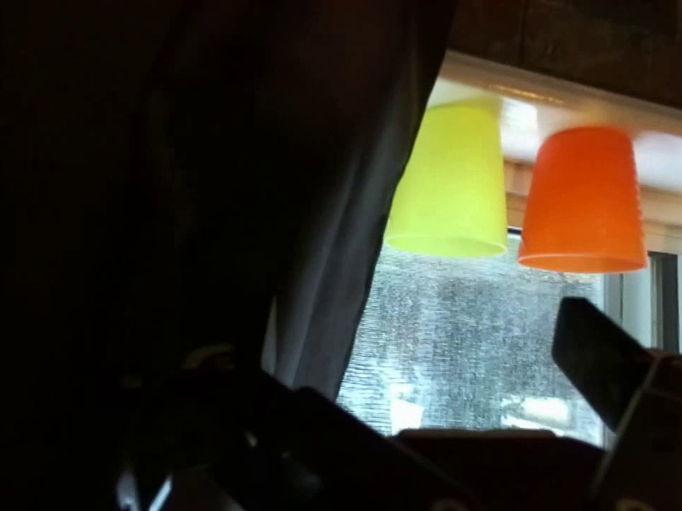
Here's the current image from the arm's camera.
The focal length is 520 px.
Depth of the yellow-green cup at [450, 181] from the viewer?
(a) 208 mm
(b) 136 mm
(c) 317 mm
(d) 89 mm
c
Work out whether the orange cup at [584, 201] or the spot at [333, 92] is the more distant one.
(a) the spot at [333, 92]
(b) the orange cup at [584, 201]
b
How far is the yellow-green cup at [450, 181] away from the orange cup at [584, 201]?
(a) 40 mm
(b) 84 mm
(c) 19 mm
b
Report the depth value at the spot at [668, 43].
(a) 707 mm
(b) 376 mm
b
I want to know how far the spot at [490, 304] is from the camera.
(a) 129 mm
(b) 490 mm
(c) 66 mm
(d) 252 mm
b
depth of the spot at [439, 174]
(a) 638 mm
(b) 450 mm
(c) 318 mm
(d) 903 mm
c
